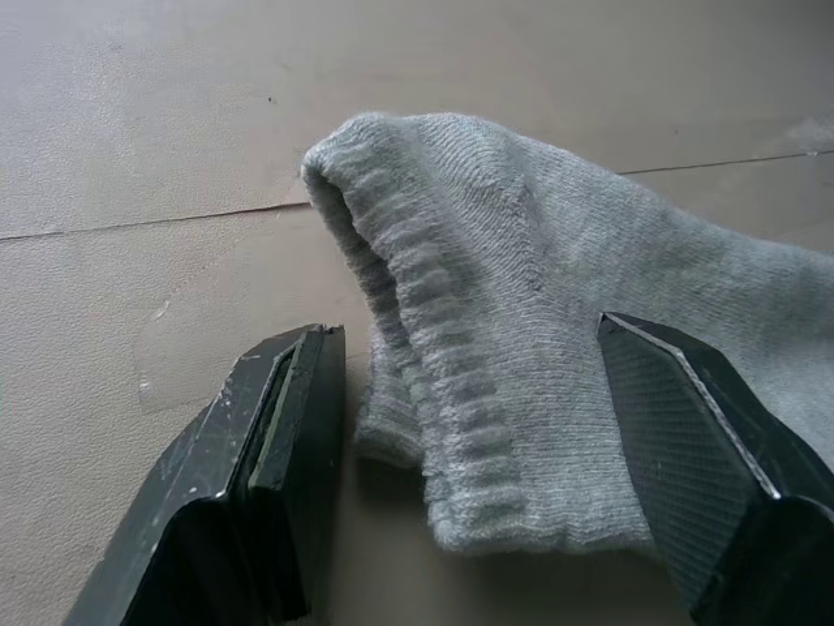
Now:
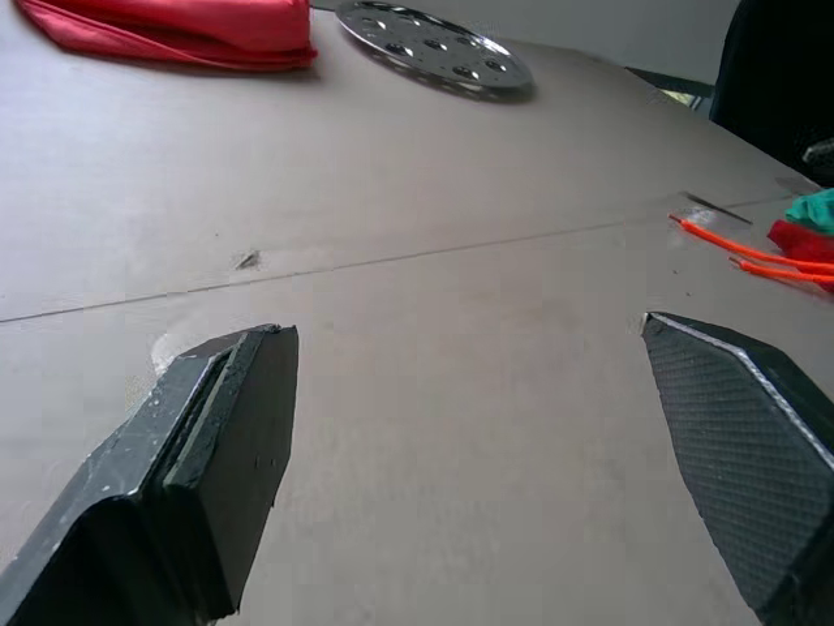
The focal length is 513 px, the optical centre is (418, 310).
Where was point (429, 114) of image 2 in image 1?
out of view
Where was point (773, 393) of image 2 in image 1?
on the gripper
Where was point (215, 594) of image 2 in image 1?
on the gripper
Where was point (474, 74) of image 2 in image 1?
out of view
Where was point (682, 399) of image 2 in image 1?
on the gripper
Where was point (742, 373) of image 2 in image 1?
on the gripper
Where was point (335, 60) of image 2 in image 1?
out of view
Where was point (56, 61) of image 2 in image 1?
out of view
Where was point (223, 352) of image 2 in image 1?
on the gripper
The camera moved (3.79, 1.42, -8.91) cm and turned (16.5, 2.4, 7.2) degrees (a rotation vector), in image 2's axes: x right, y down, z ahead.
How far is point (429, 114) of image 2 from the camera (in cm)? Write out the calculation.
Match in image 1: out of view, so can't triangulate
Estimated depth ≈ 40.4 cm
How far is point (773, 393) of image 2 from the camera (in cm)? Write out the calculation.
Match in image 1: it moves with the camera, so can't triangulate
Estimated depth ≈ 6.6 cm
